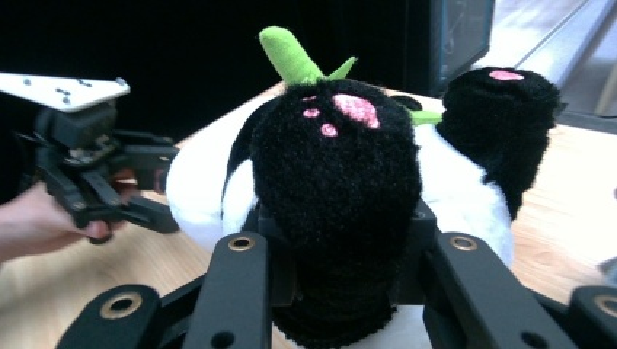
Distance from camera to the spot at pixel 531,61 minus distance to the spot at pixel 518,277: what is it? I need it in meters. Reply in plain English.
The depth offset of the spot at pixel 531,61 relative to the spot at pixel 518,277 is 1.468 metres.

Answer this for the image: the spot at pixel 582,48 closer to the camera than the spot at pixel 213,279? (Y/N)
N

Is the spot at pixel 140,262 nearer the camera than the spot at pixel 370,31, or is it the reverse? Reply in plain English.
Checking the spot at pixel 140,262 against the spot at pixel 370,31, the one with less depth is the spot at pixel 140,262.

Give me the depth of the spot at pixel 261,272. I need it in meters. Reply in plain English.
The spot at pixel 261,272 lies at roughly 0.063 metres from the camera.

